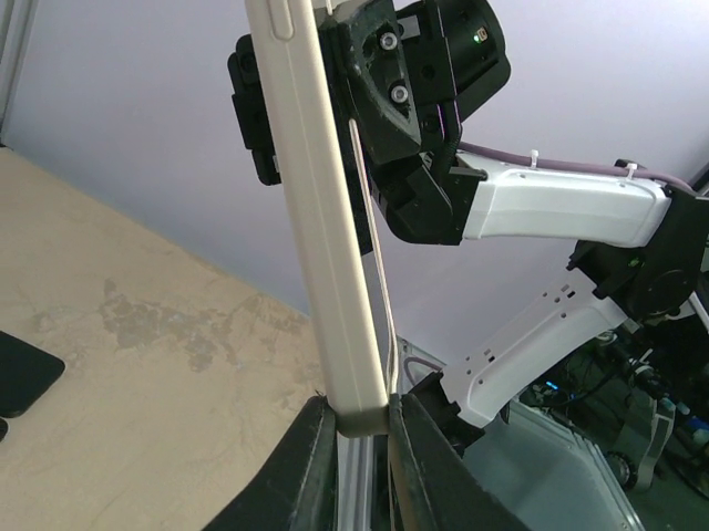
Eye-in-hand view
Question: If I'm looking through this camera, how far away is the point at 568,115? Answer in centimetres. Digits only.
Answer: 65.3

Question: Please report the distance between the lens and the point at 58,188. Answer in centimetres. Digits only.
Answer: 63.8

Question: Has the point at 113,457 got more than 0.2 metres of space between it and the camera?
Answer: yes

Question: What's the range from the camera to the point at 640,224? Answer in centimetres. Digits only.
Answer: 35.9

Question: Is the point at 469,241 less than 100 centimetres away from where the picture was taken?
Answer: yes

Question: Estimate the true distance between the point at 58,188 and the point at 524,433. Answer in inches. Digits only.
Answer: 35.6

